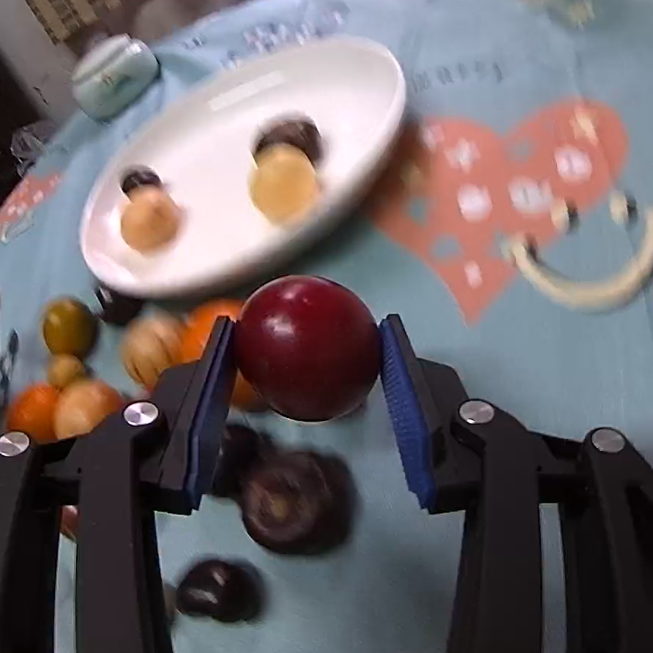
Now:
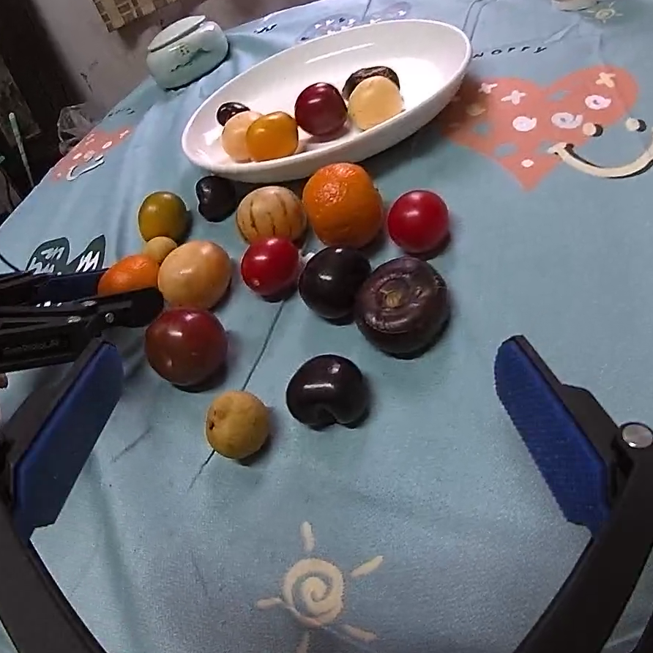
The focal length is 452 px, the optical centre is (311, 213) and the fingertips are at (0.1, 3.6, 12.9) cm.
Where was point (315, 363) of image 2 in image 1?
[201, 567]
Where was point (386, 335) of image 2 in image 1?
[274, 543]
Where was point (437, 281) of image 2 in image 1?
[330, 485]
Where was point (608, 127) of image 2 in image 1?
[586, 210]
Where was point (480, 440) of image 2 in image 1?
out of view
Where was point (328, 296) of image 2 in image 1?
[214, 482]
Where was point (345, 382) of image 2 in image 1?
[229, 596]
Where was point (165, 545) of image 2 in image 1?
out of view
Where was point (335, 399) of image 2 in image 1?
[218, 610]
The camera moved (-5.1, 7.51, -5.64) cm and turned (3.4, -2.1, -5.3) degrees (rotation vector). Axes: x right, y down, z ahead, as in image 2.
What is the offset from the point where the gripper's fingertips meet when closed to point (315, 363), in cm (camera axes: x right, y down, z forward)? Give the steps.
Match in image 1: (201, 567)
Lens distortion: too large to triangulate
Depth by eye ≈ 17.3 cm
Right of the camera ≈ 0.2 cm
Down from the camera ≈ 6.0 cm
From the fingertips = (right, down, depth) − fingertips = (0.2, 6.0, 17.3) − (0.1, 3.6, 12.9) = (0.1, 2.4, 4.4) cm
Would the fingertips close on that exact spot? no
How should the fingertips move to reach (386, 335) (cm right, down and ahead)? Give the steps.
Match in image 1: (274, 543)
Lens distortion: too large to triangulate
Depth by eye ≈ 17.6 cm
Right of the camera ≈ 3.0 cm
Down from the camera ≈ 4.9 cm
From the fingertips = (right, down, depth) − fingertips = (3.0, 4.9, 17.6) − (0.1, 3.6, 12.9) = (2.9, 1.3, 4.7) cm
Would the fingertips close on that exact spot? no
